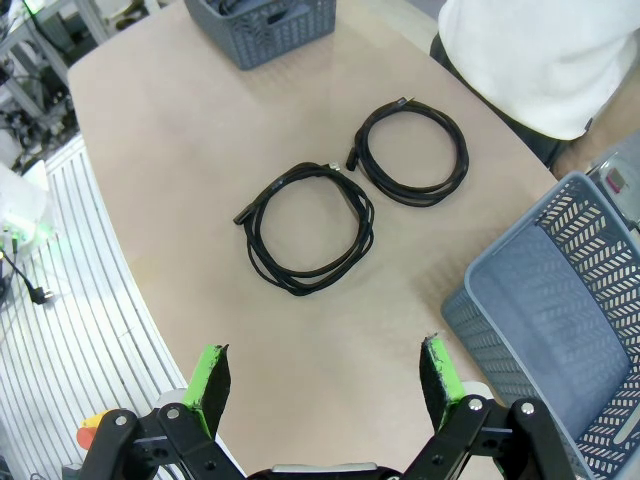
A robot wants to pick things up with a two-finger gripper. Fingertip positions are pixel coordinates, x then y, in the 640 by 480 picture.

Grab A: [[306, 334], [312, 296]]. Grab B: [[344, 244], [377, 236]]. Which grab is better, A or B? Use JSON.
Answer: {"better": "B", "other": "finger_hits_object"}

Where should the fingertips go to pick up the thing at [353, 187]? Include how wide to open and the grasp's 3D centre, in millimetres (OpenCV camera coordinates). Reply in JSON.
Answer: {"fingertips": [[258, 272], [279, 253]], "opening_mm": 35, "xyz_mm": [-64, 19, 446]}

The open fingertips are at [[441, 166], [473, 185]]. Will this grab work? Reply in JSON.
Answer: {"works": true}

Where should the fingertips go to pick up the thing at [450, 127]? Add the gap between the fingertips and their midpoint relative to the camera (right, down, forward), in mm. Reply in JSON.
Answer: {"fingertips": [[448, 161], [472, 170]], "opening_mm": 37, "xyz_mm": [200, -116, 481]}

